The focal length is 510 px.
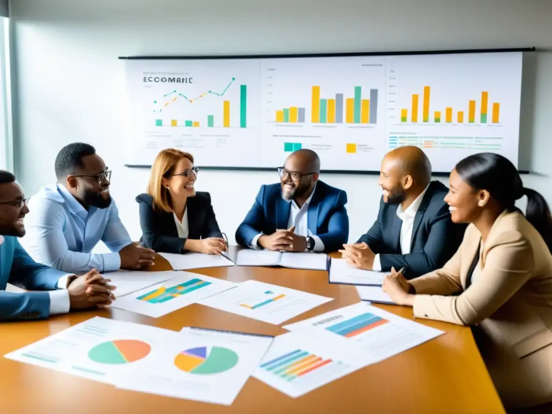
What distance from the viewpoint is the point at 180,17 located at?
4.18 metres

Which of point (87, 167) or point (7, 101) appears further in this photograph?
point (7, 101)

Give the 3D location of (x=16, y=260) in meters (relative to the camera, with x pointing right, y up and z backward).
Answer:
(-1.05, -0.21, -2.05)

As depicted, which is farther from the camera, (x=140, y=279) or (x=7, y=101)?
(x=7, y=101)

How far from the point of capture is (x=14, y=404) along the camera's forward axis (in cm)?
113

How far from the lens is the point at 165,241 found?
2.66 m

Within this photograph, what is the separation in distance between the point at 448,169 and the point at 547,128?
0.76 m

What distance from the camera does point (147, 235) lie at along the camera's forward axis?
2.76 metres

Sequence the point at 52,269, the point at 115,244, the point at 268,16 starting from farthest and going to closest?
the point at 268,16 → the point at 115,244 → the point at 52,269

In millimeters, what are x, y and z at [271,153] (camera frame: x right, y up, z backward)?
(-33, 440, -4199)

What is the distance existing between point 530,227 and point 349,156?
2424 millimetres

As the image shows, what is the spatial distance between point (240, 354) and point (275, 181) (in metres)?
2.95

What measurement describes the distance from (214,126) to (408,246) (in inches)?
88.8

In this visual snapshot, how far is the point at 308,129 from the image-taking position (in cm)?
412

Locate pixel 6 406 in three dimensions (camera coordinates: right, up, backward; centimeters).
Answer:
(-59, -44, -112)

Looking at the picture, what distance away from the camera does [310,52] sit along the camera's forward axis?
13.3ft

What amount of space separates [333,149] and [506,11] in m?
1.61

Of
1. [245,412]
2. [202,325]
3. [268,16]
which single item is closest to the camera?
[245,412]

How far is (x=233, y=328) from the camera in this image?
1575 millimetres

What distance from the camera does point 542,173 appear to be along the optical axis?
12.5 ft

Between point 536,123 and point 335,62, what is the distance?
1573 millimetres

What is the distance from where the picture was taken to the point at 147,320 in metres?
1.63
